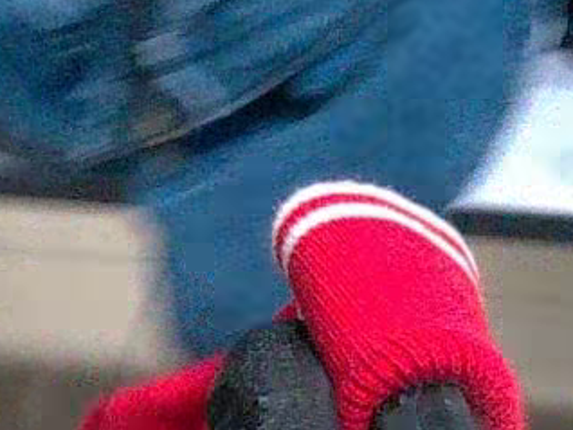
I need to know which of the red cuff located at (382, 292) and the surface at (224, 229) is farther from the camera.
The surface at (224, 229).
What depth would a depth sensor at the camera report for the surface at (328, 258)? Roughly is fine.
83 mm.
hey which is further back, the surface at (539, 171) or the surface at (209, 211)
The surface at (539, 171).
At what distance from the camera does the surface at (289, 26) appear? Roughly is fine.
257 mm.
